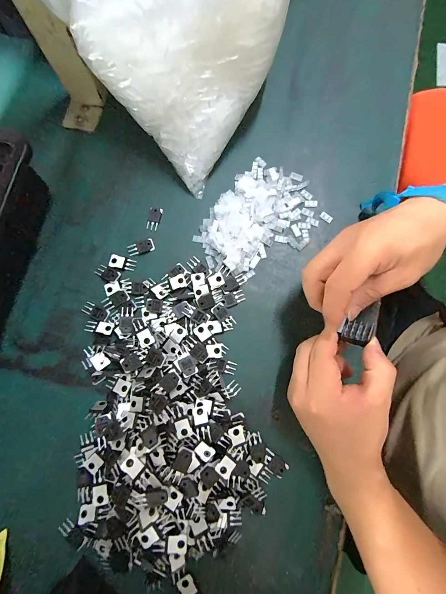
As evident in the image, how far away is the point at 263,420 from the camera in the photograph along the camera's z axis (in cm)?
29.5

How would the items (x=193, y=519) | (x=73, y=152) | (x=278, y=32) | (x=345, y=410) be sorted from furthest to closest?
1. (x=73, y=152)
2. (x=278, y=32)
3. (x=193, y=519)
4. (x=345, y=410)

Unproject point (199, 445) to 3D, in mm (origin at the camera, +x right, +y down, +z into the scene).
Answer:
(-23, 144, 264)

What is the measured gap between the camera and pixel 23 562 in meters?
0.261

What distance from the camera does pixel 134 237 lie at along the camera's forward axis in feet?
1.105

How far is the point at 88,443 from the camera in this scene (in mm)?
289

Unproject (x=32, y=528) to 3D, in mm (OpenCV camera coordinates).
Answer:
(-193, 233, 274)

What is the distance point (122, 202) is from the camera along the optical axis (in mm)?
350

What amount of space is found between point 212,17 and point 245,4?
0.032 metres

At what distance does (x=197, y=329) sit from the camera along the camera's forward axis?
11.97 inches

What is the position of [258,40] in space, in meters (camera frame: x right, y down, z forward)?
(0.036, -0.262, 0.278)

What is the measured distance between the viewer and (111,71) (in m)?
0.288

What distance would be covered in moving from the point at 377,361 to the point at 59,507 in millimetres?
347

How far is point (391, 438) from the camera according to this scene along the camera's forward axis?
30.1cm

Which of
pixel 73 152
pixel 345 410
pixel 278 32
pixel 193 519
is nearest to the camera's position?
pixel 345 410

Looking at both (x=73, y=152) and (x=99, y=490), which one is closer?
(x=99, y=490)

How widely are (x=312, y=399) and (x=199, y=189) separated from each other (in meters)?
0.276

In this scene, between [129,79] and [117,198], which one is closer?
[129,79]

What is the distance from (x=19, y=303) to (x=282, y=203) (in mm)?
341

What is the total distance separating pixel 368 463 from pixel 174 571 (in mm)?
212

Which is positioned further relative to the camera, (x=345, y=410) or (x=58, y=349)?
(x=58, y=349)

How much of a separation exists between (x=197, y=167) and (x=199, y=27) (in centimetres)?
12.3

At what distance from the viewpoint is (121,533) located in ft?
0.845
